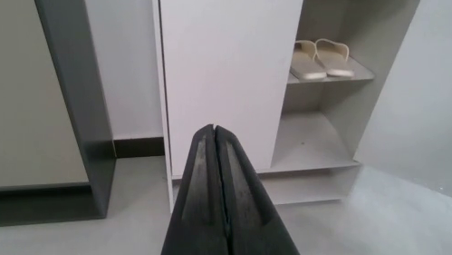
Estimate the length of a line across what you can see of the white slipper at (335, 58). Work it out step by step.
Physical size: about 6.6 cm
Edge pixels: (316, 58), (348, 58)
Apparent size = 348 - 316 = 32 px
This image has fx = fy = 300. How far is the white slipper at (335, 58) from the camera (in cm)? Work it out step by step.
Distance from the camera = focal length * physical size / apparent size = 300 * 6.6 / 32 = 61.9 cm
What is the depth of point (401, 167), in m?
0.602
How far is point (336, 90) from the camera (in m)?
0.730
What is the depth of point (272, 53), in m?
0.483
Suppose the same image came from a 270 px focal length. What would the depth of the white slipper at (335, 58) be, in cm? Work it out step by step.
Distance from the camera = focal length * physical size / apparent size = 270 * 6.6 / 32 = 55.7 cm
